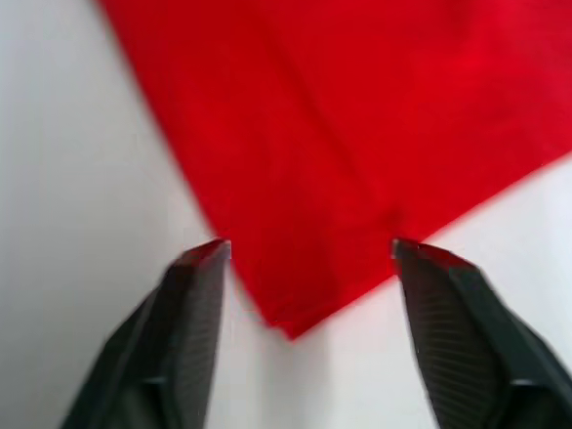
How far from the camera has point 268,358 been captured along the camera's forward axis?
10.8cm

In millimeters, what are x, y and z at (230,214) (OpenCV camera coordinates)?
(-17, 0, 120)

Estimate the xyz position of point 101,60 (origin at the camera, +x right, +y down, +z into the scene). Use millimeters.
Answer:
(-65, -54, 133)

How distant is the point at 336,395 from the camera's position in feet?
0.355

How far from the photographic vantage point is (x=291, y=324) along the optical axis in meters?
0.110

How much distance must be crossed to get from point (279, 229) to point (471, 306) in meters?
0.065

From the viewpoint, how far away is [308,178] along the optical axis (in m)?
0.121

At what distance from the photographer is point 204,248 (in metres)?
0.088

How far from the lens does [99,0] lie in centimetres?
13.7

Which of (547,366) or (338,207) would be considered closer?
(547,366)

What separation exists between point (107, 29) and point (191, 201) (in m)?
0.072

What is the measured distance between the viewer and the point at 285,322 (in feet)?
0.362

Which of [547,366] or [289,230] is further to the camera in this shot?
[289,230]

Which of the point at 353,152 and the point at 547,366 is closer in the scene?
the point at 547,366

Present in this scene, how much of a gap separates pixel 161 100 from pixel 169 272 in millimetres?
69

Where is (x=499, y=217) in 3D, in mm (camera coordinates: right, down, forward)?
(75, 1, 131)

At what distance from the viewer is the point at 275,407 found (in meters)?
0.106

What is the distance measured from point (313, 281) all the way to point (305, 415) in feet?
0.121

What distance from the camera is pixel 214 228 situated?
0.390ft

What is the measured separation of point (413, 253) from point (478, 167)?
0.066 meters
